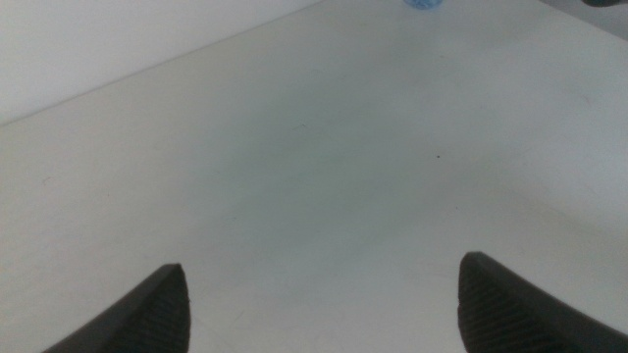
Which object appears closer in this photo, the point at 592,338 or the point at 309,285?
the point at 592,338

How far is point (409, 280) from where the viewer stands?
1.280 feet

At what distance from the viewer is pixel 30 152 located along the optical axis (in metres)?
0.517

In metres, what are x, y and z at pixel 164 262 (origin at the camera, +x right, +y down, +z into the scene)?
(-0.138, 0.080, 0.412)

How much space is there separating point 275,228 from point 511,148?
0.272 meters

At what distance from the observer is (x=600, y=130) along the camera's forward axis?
19.62 inches

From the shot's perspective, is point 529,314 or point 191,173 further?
point 191,173

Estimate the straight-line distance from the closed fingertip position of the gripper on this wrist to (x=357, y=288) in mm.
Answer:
278

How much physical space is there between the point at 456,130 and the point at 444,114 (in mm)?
30

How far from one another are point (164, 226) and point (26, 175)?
0.606 feet

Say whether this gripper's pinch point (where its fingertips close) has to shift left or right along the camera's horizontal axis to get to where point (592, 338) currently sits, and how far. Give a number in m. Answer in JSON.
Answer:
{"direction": "right", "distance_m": 0.043}

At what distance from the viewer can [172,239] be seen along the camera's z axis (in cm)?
42.8

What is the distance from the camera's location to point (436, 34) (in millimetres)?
644

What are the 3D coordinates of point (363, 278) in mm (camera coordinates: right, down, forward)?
(44, 91, 392)

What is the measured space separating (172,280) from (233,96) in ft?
1.609

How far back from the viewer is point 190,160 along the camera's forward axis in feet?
1.638

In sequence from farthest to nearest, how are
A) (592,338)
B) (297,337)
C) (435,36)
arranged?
(435,36), (297,337), (592,338)

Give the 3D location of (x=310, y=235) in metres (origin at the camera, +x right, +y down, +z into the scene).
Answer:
(-0.003, 0.057, 0.425)

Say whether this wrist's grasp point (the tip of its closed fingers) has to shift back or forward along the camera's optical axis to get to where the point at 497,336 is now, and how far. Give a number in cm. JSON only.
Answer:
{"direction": "back", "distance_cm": 2.1}

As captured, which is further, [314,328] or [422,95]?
[422,95]

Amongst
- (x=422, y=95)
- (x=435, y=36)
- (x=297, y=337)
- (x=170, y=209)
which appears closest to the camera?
(x=297, y=337)

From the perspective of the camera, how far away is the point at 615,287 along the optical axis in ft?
1.242

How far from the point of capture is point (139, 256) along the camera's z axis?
41.7cm

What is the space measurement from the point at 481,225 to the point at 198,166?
300 millimetres

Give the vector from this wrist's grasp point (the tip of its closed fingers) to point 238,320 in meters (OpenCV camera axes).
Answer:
(-0.066, 0.089, 0.252)

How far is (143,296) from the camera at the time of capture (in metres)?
0.096

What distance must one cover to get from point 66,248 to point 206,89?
0.854 ft
